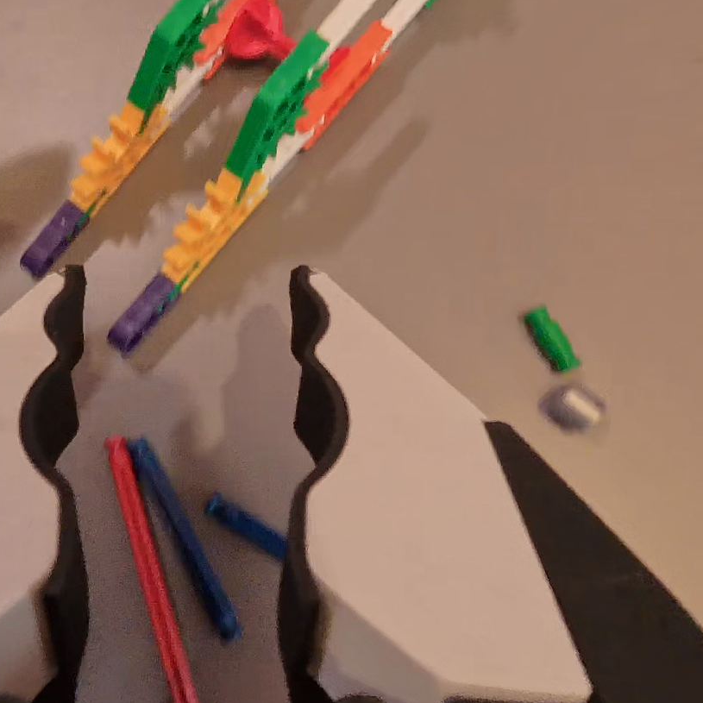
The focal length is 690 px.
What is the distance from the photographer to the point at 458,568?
0.078 m

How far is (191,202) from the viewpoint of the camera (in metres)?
0.198

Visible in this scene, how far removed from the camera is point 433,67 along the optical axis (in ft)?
0.696

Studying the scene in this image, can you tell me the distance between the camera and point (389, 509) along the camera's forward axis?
8.3 centimetres

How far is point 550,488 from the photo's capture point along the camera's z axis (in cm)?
9.1

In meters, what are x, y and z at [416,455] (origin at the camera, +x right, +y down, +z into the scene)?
(0.007, 0.013, 0.092)

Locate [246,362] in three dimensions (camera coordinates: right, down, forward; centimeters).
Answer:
(-3.1, 0.3, 19.0)

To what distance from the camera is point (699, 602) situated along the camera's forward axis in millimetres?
187

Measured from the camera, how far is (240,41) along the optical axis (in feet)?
0.653

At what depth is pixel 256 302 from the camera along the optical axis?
194 mm

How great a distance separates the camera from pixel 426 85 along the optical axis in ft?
0.692
